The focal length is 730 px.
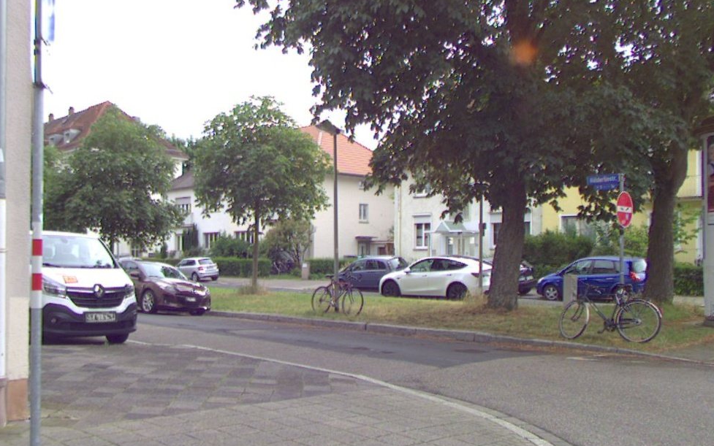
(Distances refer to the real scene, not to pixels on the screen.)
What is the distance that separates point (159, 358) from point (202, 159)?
15946mm

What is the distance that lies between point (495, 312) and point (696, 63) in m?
6.31

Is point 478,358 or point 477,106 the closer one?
point 478,358

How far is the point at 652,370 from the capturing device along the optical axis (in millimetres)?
10273

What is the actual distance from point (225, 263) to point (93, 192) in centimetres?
1880

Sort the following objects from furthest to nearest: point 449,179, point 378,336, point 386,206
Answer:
point 386,206, point 449,179, point 378,336

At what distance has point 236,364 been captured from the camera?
30.7 ft

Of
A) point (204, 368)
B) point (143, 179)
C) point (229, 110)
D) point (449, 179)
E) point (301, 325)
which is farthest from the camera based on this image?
point (143, 179)

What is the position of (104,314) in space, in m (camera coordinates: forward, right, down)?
(11.30, -4.10, 1.44)

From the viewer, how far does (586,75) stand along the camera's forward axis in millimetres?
18891

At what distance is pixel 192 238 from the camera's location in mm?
57370

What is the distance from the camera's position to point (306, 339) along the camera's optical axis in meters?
12.7

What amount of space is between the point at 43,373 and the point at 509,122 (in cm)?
1119

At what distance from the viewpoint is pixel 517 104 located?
54.7 ft

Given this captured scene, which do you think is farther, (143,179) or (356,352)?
(143,179)

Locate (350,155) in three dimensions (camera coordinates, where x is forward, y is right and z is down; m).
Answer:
(53.29, -0.61, -4.69)

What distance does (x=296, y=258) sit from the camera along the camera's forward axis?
164 ft

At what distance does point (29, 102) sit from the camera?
19.0 ft

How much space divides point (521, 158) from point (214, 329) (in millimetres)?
6734

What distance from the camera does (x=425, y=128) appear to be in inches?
693

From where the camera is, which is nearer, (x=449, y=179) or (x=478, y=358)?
(x=478, y=358)

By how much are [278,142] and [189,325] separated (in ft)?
33.1

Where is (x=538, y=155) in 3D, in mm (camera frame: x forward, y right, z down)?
(15667, 3632, -1322)
